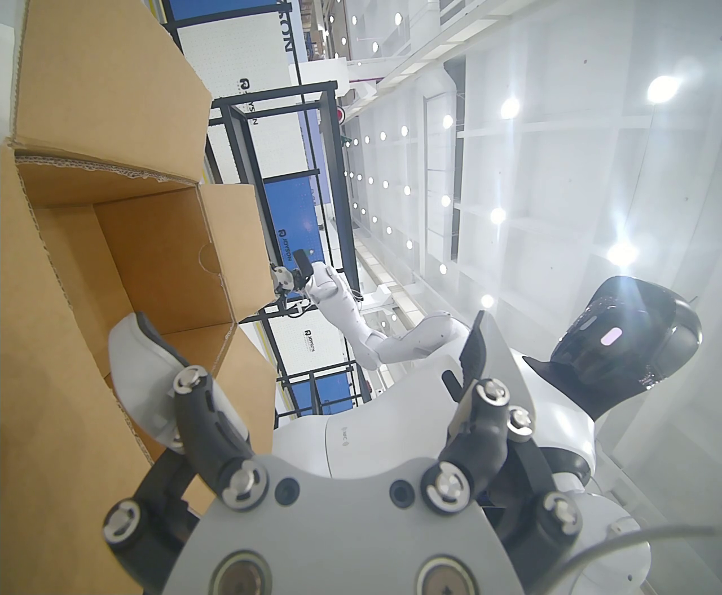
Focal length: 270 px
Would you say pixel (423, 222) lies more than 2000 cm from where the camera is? No
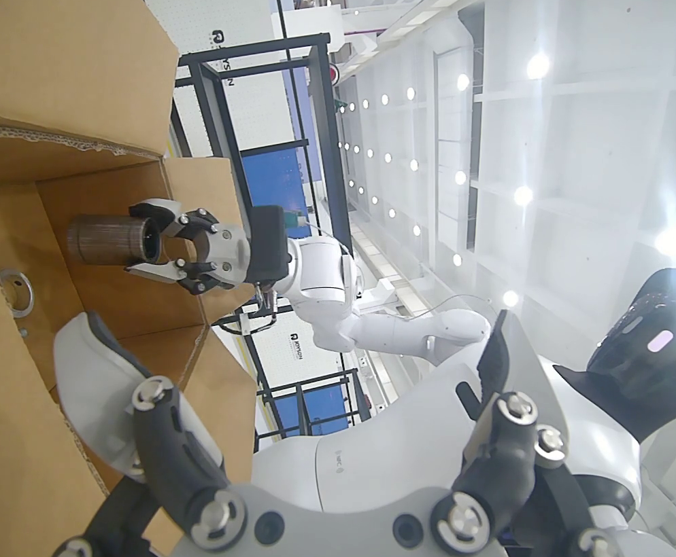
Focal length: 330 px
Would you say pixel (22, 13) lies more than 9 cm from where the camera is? Yes
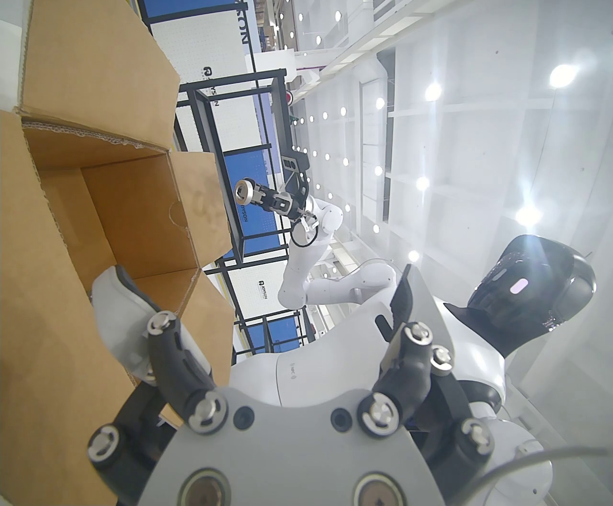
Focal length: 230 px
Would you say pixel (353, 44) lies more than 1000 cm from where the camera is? No
